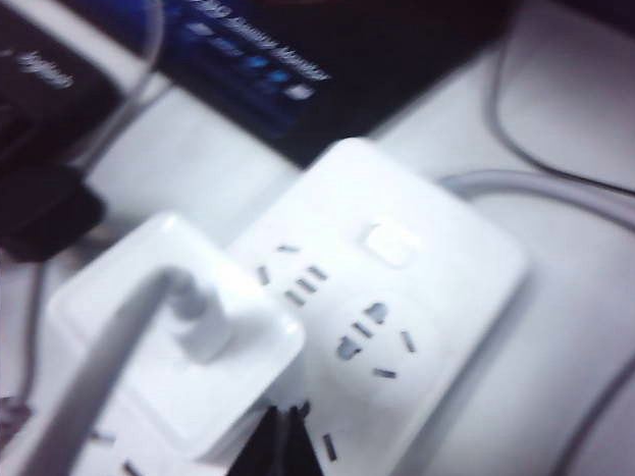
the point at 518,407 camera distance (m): 0.18
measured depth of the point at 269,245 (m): 0.17
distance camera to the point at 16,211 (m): 0.17
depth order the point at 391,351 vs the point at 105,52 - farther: point at 105,52
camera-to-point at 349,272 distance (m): 0.17
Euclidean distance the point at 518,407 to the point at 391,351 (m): 0.06
